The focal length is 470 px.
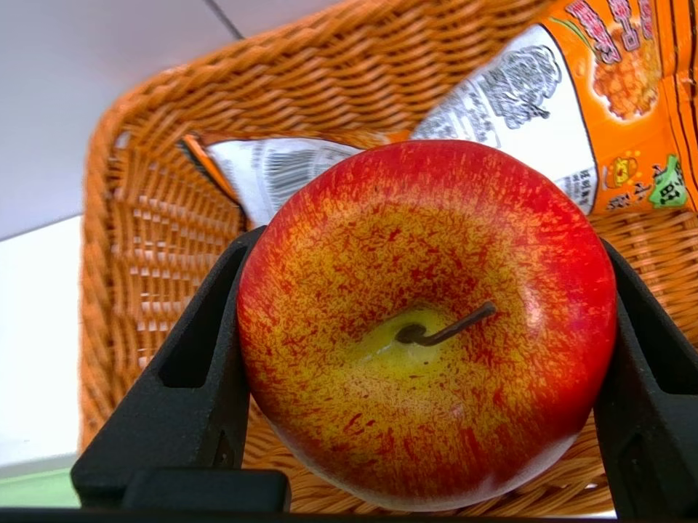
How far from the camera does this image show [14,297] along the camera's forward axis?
347 mm

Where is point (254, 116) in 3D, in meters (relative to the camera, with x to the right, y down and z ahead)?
(-0.045, -0.071, 0.232)

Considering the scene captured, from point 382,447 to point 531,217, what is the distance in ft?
0.149

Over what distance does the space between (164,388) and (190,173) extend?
0.198 m

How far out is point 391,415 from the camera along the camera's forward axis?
0.078 meters

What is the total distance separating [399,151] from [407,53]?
142 mm

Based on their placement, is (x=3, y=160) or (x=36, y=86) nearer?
(x=36, y=86)

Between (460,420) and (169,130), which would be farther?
(169,130)

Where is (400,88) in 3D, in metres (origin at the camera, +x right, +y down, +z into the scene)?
(0.024, -0.081, 0.219)

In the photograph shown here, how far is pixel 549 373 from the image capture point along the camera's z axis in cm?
7.4

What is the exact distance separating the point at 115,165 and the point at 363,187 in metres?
0.186

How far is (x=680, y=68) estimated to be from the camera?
16.4 cm

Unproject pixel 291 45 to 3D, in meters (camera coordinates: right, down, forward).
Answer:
(-0.024, -0.092, 0.202)

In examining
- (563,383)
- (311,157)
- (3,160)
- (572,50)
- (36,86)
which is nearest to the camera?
(563,383)

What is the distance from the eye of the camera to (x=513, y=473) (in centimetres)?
7.8

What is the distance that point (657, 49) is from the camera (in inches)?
6.42

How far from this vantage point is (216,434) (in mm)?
72

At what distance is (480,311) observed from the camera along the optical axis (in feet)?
0.249

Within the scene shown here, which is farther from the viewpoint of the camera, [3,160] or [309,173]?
[3,160]

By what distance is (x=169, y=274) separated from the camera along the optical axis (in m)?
0.234

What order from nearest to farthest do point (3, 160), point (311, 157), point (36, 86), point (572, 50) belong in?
point (572, 50)
point (311, 157)
point (36, 86)
point (3, 160)

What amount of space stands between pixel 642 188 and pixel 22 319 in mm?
385
